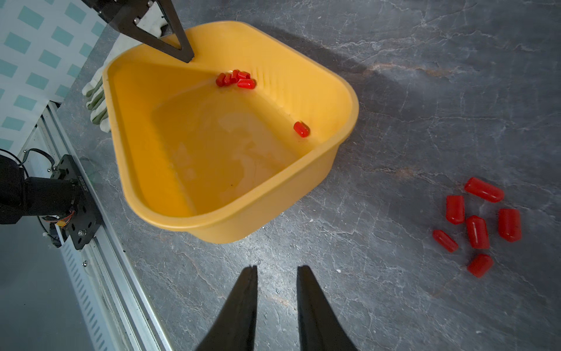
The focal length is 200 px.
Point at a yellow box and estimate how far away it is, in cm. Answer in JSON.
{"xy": [217, 163], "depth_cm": 22.2}
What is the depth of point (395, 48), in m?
0.21
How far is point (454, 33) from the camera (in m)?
0.20
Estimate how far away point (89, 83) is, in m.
0.43
